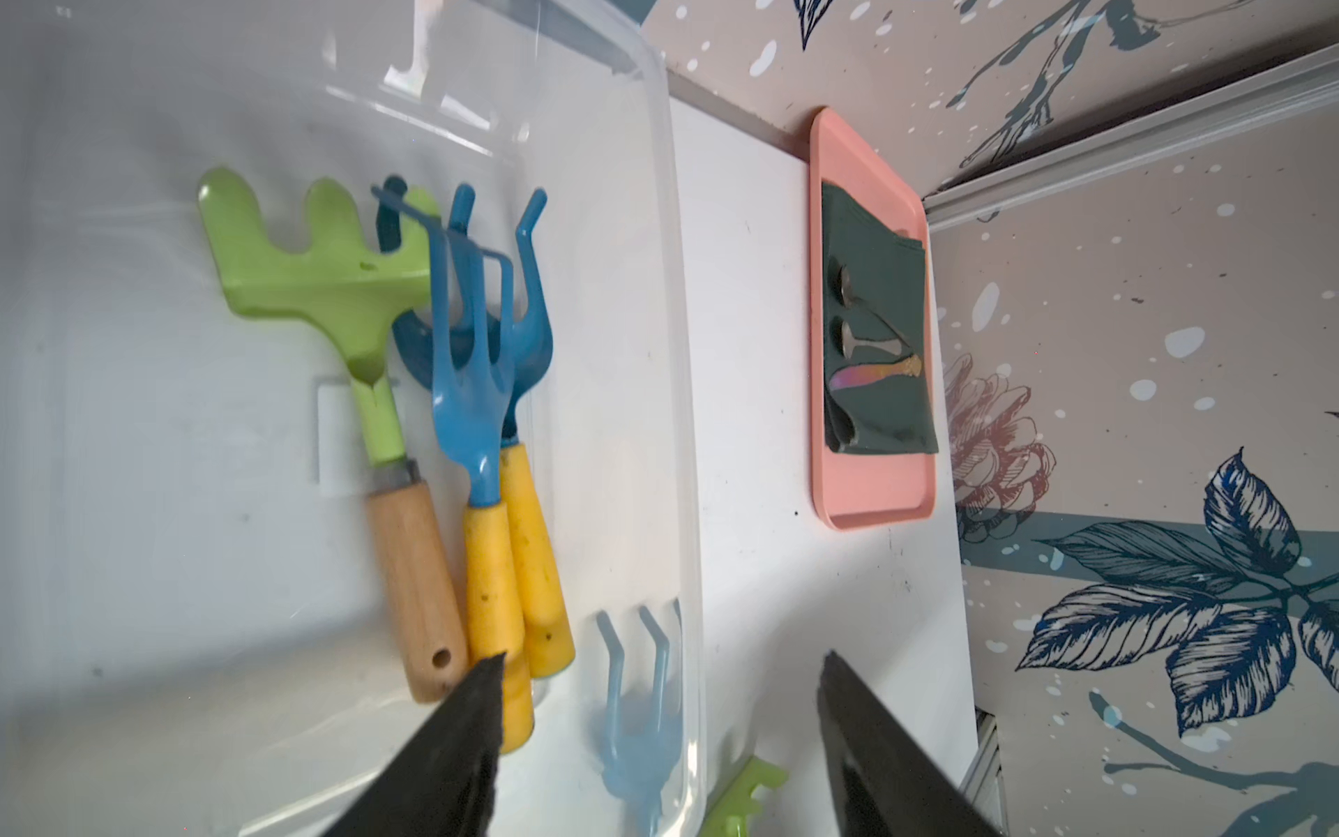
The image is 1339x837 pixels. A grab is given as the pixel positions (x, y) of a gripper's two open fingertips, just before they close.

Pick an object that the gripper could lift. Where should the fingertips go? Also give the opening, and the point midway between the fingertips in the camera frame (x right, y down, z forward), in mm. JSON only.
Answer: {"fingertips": [[336, 521], [542, 459]], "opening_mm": 84, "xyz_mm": [-88, 31, 199]}

